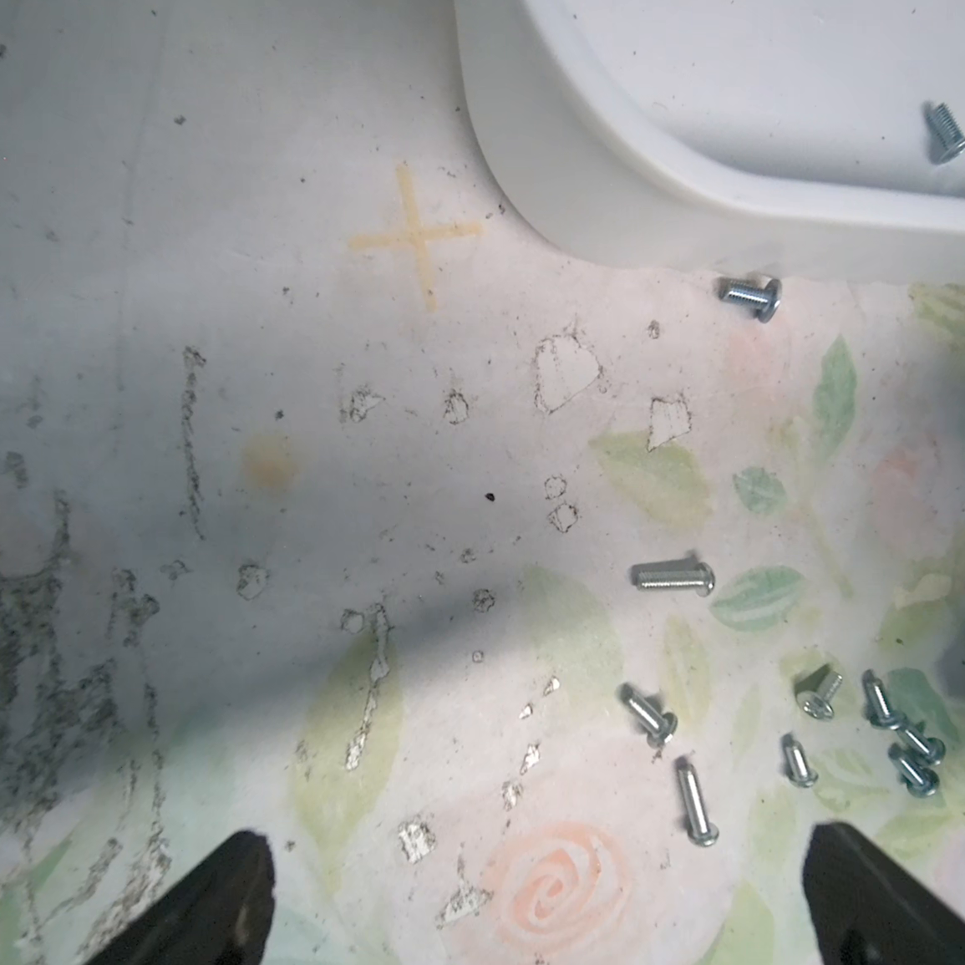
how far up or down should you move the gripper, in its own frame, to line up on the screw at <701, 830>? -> Down 0.080 meters
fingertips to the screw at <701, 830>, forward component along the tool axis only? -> Roughly 0.057 meters
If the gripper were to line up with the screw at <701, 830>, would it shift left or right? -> Right
